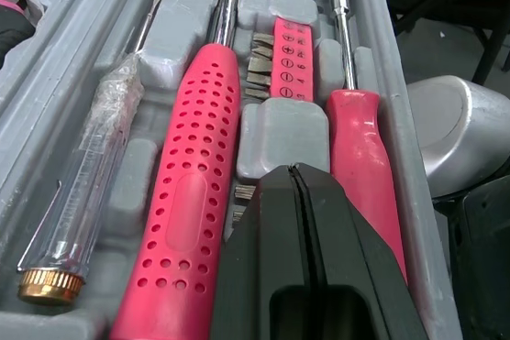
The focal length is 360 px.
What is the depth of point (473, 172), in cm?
25.1
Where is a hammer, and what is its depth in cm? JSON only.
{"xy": [193, 202], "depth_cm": 9.1}
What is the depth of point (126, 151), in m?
0.103
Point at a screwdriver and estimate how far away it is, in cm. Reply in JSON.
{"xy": [361, 157], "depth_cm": 11.2}
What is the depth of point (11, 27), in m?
0.115
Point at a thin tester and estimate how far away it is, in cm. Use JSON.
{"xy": [86, 175], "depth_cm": 9.6}
